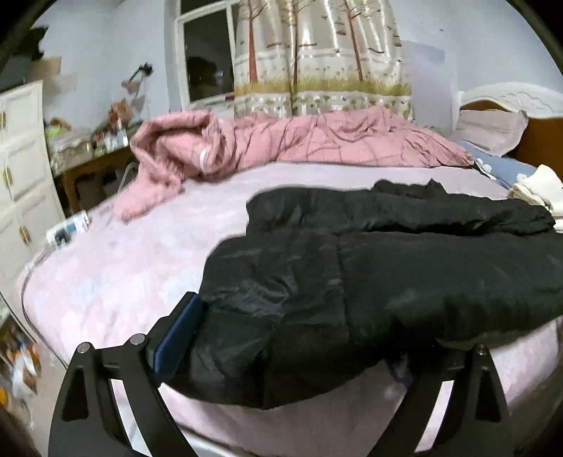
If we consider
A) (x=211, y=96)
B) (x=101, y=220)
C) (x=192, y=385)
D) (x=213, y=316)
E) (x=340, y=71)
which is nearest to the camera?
(x=192, y=385)

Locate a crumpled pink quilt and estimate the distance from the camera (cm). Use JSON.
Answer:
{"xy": [282, 144], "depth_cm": 76.4}

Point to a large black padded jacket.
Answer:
(369, 267)

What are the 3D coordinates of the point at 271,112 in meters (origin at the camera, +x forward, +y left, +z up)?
(1.191, 0.058, 0.759)

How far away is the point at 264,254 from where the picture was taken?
0.134 metres

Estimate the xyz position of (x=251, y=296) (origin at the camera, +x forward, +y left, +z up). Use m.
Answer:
(0.108, 0.015, -0.032)

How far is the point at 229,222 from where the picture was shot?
0.378 m

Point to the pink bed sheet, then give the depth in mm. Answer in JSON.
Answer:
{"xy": [123, 267], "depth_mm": 270}

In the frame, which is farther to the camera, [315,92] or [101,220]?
[315,92]

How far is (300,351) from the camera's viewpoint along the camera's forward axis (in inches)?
3.12

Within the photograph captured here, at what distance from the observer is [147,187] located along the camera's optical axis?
54.9 cm

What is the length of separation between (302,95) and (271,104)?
211mm

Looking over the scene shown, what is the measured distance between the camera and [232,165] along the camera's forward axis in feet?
2.213

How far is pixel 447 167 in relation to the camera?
62.2cm

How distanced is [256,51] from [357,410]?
156.7 centimetres

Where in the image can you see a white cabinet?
(21, 169)

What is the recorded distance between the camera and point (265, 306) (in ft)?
0.339

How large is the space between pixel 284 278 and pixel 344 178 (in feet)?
1.679

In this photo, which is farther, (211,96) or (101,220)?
(211,96)

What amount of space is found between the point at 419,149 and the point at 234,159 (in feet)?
2.218

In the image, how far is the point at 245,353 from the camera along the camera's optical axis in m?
0.077
